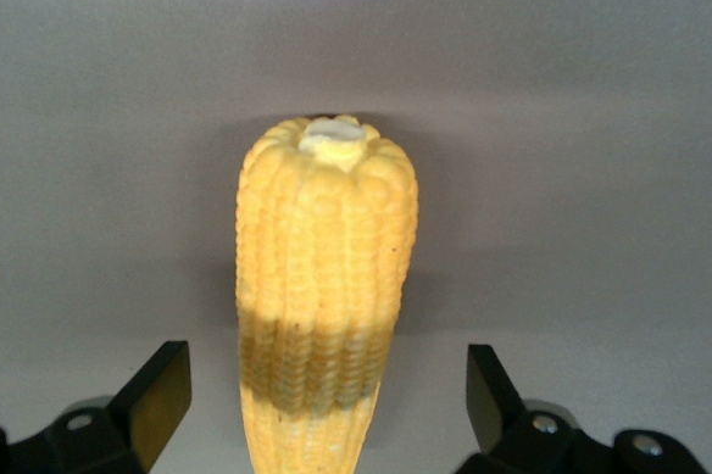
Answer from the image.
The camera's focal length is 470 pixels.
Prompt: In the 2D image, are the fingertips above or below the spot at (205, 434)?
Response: The fingertips appear above the spot at (205, 434) in the 2D image.

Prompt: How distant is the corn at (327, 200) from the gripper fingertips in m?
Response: Something like 0.076 meters.

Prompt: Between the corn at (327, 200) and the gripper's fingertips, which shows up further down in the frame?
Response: The gripper's fingertips are further down in the frame.

